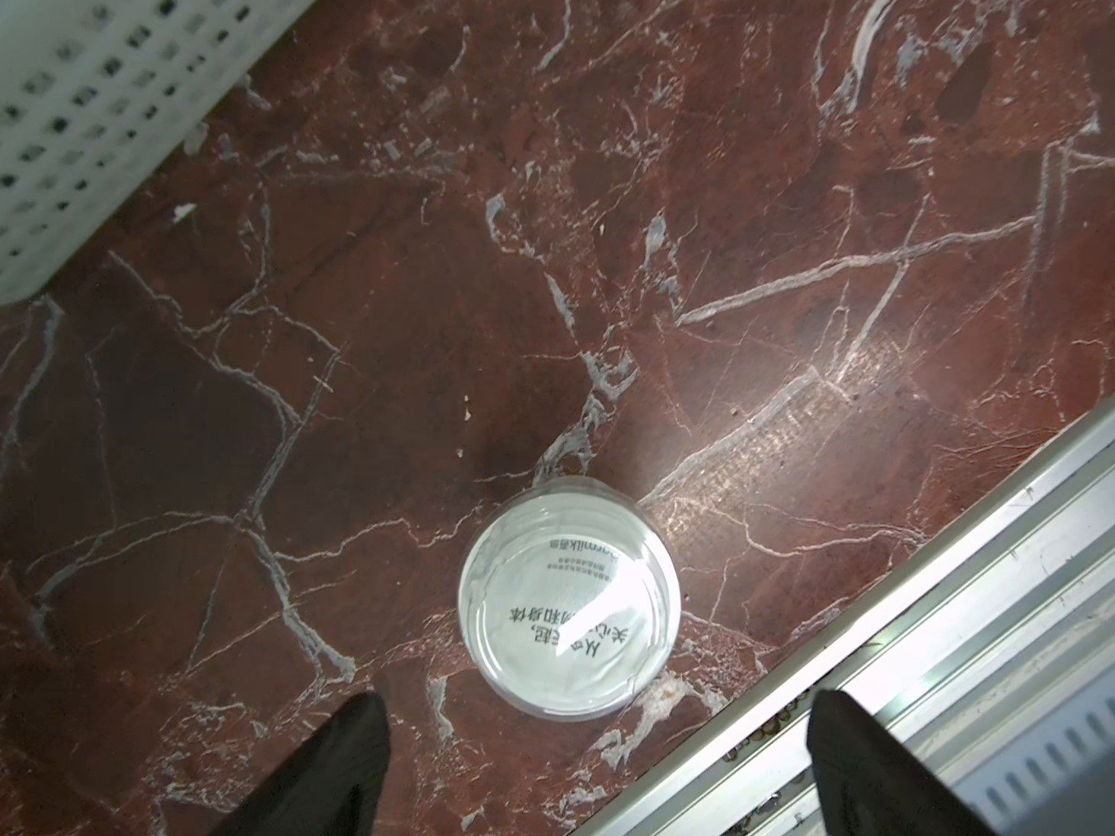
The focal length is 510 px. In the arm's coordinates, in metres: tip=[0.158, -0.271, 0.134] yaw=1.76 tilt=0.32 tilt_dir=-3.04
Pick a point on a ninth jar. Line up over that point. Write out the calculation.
Ninth jar: at (571, 602)
Spot straight below the gripper: (590, 558)
Offset right in the image ≈ -0.006 m
Offset up in the image ≈ -0.014 m
Image right, in the arm's axes = (cos(yaw), sin(yaw)) = (cos(1.76), sin(1.76)) = (-0.188, 0.982)
Image up, in the arm's axes = (-sin(yaw), cos(yaw)) = (-0.982, -0.188)
Move = offset right × image right + offset up × image up = -0.006 × (-0.188, 0.982) + (-0.014) × (-0.982, -0.188) = (0.015, -0.003) m
New position = tip + move = (0.158, -0.271) + (0.015, -0.003) = (0.173, -0.274) m
Length of the move = √(0.015² + (-0.003)²) = 0.015 m
Lined up before moving (within 0.02 m)? 0.015 < 0.02, so yes
